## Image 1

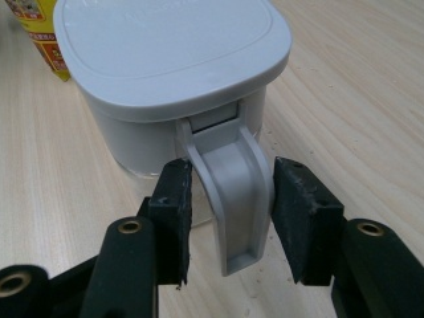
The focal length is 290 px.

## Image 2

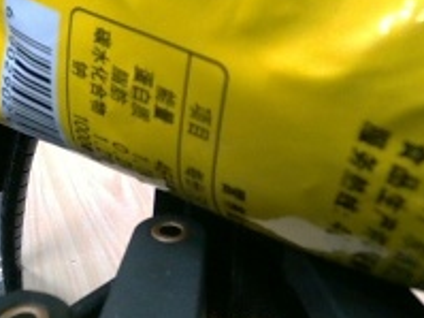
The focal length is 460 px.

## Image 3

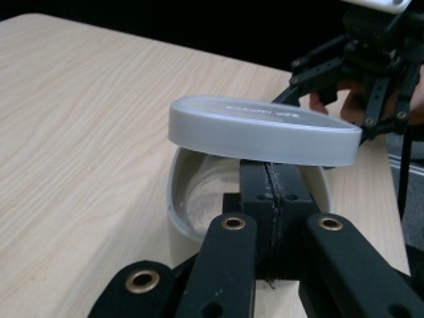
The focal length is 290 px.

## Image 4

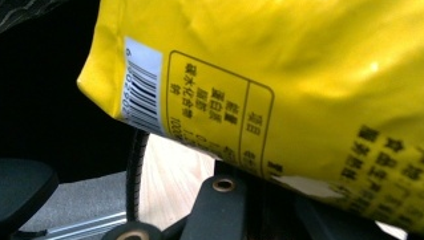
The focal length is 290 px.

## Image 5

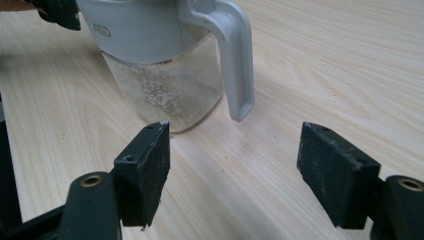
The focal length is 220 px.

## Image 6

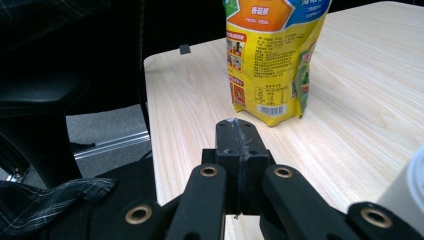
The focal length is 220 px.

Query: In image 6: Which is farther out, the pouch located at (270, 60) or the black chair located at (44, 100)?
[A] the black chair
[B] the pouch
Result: [A] the black chair
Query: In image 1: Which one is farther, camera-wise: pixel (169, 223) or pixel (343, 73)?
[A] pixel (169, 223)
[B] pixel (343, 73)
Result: [B] pixel (343, 73)
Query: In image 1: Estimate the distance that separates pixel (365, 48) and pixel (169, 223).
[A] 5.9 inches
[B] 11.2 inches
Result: [B] 11.2 inches
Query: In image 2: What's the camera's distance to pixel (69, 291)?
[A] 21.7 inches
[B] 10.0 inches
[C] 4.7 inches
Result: [B] 10.0 inches
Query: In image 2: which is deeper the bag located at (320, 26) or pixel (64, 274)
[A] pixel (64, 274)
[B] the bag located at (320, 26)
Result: [A] pixel (64, 274)
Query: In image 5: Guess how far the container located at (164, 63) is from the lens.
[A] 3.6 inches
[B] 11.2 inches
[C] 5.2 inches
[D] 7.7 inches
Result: [C] 5.2 inches
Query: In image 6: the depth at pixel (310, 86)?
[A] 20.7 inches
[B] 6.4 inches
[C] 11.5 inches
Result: [C] 11.5 inches
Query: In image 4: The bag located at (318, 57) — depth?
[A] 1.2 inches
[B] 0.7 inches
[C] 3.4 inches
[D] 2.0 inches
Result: [D] 2.0 inches
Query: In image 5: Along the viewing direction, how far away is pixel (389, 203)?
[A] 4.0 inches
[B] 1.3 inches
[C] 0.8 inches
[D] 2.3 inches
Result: [D] 2.3 inches
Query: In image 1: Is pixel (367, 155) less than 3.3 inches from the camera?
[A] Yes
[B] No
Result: [B] No
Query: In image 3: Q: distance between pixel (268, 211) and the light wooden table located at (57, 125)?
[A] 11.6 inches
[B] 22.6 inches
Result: [A] 11.6 inches
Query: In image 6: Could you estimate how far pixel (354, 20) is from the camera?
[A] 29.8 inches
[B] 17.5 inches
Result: [B] 17.5 inches
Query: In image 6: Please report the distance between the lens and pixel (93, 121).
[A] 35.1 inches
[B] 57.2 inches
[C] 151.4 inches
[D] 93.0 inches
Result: [B] 57.2 inches
